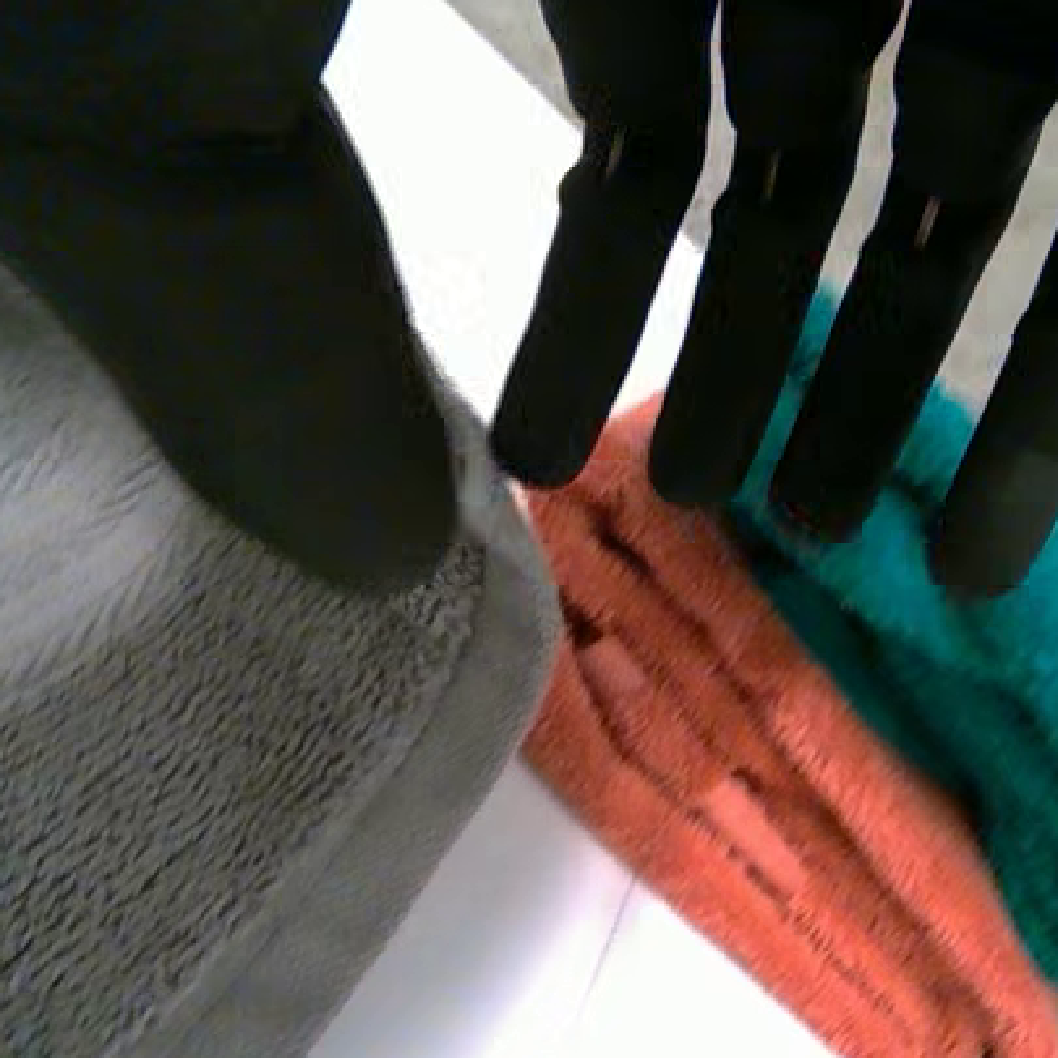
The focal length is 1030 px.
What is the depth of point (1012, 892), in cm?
22.7
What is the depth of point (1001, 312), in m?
0.567
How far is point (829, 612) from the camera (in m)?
0.234
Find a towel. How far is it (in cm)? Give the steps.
Position in the image: (690, 732)
Edge pixels: (672, 901), (878, 745)
Span in the image = √((878 − 672)² + (901 − 745)²) = 258 px
Actual span ≈ 5.9 cm
Depth = focal length × actual span / span in the image = 1030 × 5.9 / 258 = 23.6 cm
